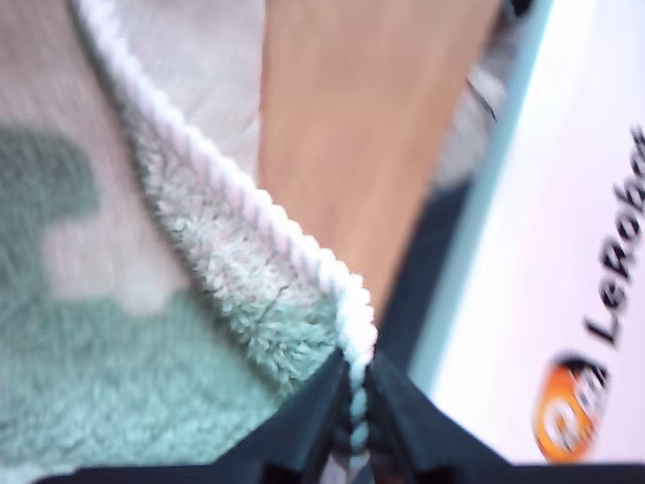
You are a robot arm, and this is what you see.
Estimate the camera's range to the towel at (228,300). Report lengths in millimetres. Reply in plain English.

The camera is separated from the towel at (228,300) by 162 mm.

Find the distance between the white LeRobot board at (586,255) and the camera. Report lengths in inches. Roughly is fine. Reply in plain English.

Measured from the camera, the white LeRobot board at (586,255) is 9 in away.

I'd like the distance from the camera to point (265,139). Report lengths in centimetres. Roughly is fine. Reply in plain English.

The range from the camera to point (265,139) is 19 cm.

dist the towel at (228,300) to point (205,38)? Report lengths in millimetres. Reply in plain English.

A straight line from the towel at (228,300) to point (205,38) would be 89 mm long.

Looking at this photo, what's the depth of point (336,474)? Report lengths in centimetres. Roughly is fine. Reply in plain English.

Point (336,474) lies at roughly 10 cm from the camera.

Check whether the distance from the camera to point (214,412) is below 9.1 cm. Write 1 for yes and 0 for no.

0

